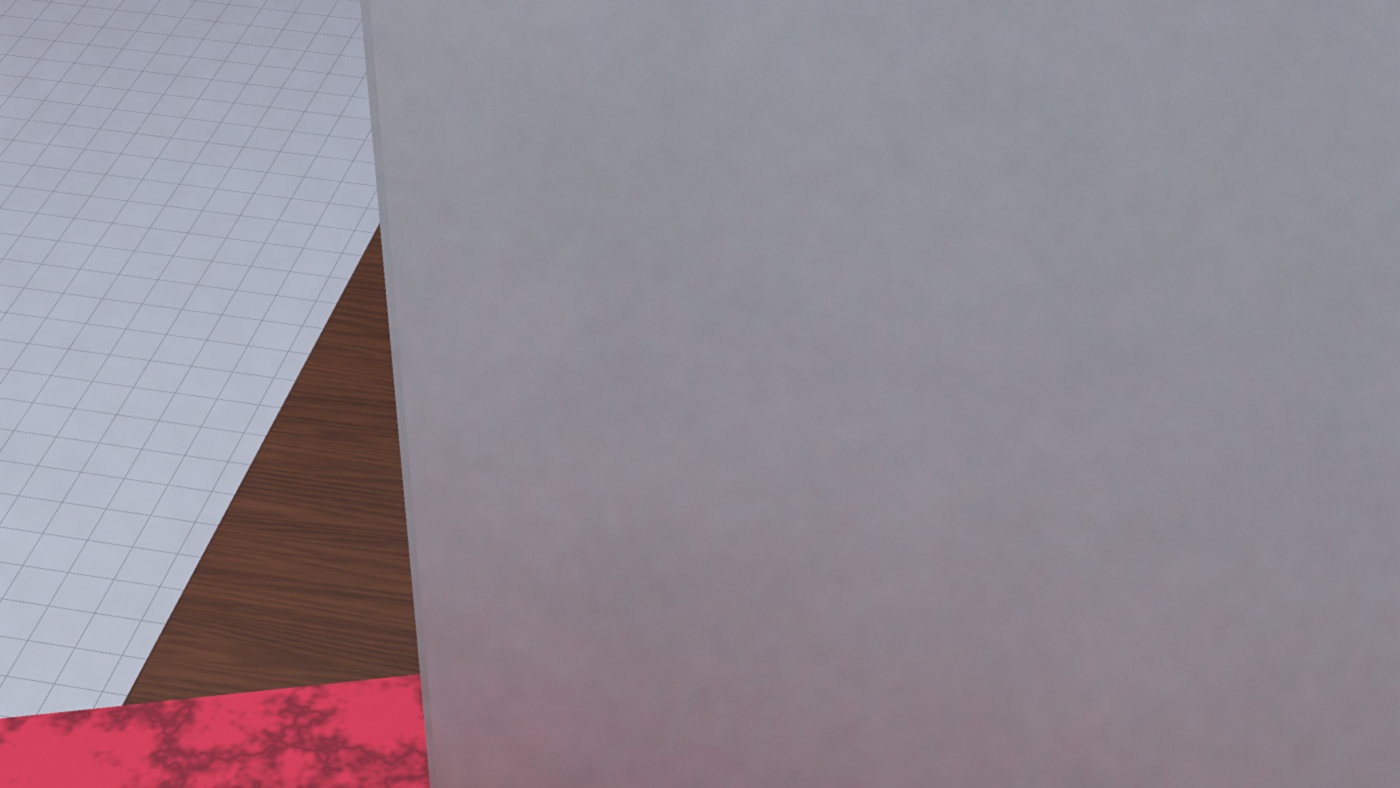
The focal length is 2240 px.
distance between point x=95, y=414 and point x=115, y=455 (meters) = 0.061
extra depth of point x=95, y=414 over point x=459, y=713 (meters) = 1.217
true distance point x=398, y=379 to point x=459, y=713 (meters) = 0.135
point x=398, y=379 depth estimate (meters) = 0.645
